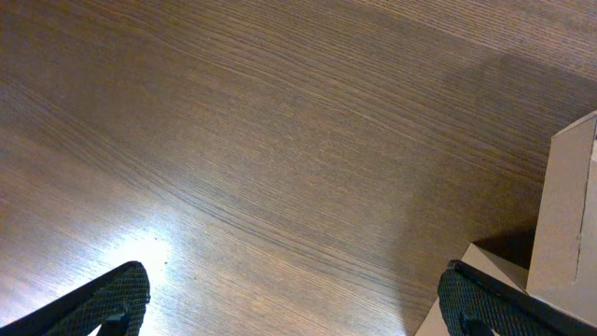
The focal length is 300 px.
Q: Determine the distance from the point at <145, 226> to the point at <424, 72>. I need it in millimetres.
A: Roughly 361 mm
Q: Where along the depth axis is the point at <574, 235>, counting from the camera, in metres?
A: Roughly 0.189 m
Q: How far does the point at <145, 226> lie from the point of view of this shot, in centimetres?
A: Roughly 37.1 cm
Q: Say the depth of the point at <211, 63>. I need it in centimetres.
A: Roughly 33.2 cm
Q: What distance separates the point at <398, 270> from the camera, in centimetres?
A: Roughly 32.3 cm
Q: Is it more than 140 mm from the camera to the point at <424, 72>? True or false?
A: True
